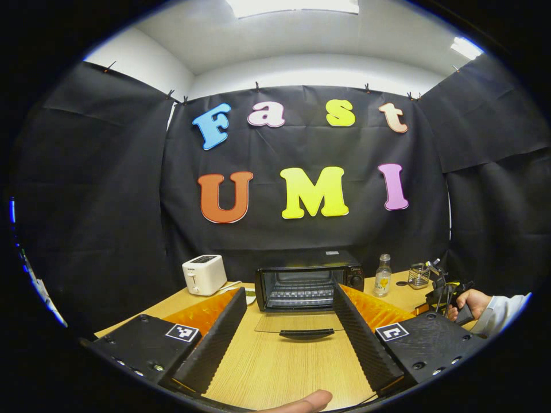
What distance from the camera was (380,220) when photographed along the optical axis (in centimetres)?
81.5

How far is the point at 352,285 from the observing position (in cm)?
45.7

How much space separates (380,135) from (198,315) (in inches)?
44.57

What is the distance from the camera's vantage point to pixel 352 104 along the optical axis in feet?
3.06

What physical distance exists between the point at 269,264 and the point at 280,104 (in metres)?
1.03

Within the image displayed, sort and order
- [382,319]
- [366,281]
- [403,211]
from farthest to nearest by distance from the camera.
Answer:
[403,211], [366,281], [382,319]

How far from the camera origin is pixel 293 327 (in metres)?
0.42

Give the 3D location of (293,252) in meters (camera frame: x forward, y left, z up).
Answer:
(0.873, -0.084, -0.259)

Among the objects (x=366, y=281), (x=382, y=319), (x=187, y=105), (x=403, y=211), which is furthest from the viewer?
(x=187, y=105)

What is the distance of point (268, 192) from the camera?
0.92 metres

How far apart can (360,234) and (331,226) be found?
156 mm

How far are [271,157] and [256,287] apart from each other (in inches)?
28.64

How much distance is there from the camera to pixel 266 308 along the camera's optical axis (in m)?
0.51

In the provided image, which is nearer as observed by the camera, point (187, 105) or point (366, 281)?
point (366, 281)

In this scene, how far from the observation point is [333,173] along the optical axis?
0.89 metres

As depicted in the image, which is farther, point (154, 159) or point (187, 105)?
point (187, 105)

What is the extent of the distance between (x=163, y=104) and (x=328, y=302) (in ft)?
4.95

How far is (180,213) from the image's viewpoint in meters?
0.91

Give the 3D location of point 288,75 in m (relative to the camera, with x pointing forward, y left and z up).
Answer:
(1.055, -0.071, 1.138)

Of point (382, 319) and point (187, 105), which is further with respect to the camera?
point (187, 105)

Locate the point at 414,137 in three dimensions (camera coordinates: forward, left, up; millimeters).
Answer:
(799, -824, 489)

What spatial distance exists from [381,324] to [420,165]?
1122mm

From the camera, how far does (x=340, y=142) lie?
3.001ft
